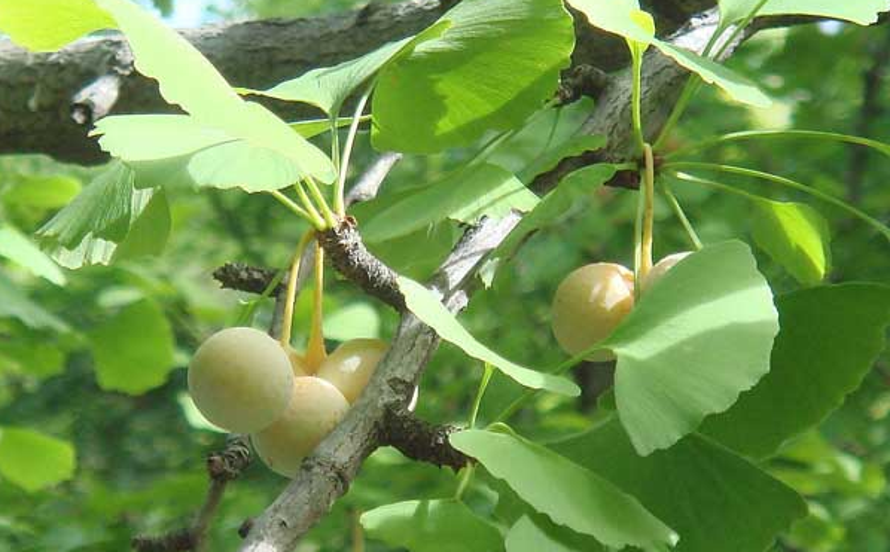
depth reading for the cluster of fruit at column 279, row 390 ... 47 cm
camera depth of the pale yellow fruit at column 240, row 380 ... 46 cm
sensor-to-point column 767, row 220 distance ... 55 cm
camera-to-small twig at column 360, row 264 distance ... 48 cm
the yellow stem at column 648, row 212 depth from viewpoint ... 50 cm
